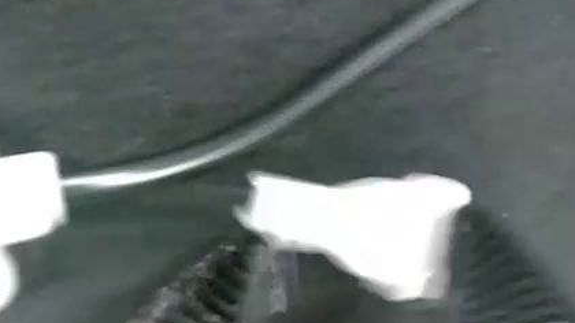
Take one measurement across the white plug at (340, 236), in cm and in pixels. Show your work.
Real size ≈ 3.5 cm
Opposite edges: (259, 236), (449, 237)
Apparent size = √((449 - 259)² + (237 - 236)²) = 190 px
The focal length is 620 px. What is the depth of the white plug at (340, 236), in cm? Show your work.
Depth = focal length × real size / apparent size = 620 × 3.5 / 190 = 11.4 cm
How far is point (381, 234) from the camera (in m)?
0.113
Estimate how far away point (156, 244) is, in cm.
10.6
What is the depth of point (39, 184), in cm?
8.5
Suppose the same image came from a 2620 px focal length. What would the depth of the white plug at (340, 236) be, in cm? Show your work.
Depth = focal length × real size / apparent size = 2620 × 3.5 / 190 = 48.3 cm
